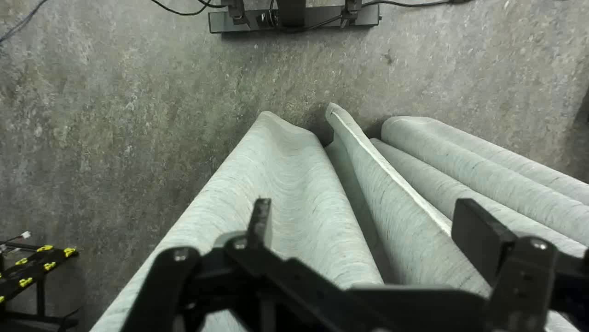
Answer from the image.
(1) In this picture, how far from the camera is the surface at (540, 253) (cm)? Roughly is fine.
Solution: around 11 cm
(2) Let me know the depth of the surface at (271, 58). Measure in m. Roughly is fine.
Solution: around 1.34 m
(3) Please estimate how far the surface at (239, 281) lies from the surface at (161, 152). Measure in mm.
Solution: around 1426 mm
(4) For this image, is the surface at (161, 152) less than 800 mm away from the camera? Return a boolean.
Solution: false
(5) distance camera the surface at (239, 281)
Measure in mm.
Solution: around 112 mm
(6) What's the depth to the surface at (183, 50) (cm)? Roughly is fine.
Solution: around 134 cm
